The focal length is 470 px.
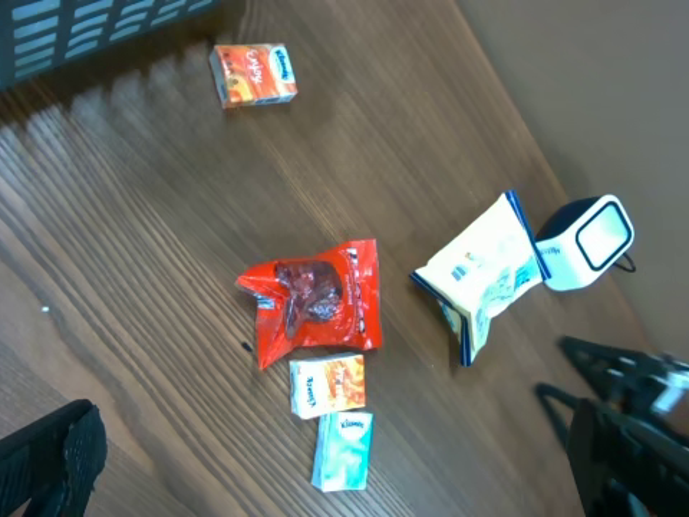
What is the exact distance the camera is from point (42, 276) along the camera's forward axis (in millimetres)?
353

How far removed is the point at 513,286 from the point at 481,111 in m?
0.24

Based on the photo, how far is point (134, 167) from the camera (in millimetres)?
396

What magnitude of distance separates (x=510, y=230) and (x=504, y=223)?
0.01 meters

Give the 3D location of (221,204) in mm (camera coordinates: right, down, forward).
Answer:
(-115, -51, 435)

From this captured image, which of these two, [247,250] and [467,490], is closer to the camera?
[247,250]

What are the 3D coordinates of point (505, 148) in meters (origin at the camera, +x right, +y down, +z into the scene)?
(0.228, -0.156, 0.662)

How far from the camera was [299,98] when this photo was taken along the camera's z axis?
0.49m

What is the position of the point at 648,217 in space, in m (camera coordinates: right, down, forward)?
(0.445, -0.060, 0.685)

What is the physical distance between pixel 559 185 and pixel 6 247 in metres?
0.70

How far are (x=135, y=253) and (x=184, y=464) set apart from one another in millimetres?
185

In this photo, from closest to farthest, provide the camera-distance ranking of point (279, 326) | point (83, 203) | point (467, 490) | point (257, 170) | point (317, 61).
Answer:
point (83, 203), point (279, 326), point (257, 170), point (317, 61), point (467, 490)

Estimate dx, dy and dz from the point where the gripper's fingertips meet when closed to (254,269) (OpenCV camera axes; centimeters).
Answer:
(-7.7, -2.4, 31.9)

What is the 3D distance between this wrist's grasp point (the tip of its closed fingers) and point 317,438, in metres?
0.40

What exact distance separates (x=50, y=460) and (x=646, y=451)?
9.7 centimetres

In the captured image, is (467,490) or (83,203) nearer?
(83,203)

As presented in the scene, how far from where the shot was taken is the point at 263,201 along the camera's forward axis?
0.46 meters

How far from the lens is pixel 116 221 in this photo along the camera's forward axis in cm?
38.5

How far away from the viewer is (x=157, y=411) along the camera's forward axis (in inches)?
15.25

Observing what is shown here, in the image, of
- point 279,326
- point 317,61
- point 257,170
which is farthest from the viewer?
point 317,61

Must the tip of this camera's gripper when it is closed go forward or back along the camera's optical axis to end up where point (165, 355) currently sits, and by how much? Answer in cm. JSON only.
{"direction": "forward", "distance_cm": 30.1}

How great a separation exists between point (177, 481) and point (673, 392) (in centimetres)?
45.8

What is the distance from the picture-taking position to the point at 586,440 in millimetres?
89

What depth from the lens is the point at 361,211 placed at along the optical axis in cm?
51.8

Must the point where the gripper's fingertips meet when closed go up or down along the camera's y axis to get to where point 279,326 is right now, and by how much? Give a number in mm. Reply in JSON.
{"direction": "down", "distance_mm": 28}

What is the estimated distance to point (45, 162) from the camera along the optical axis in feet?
1.19

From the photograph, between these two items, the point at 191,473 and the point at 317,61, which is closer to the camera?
the point at 191,473
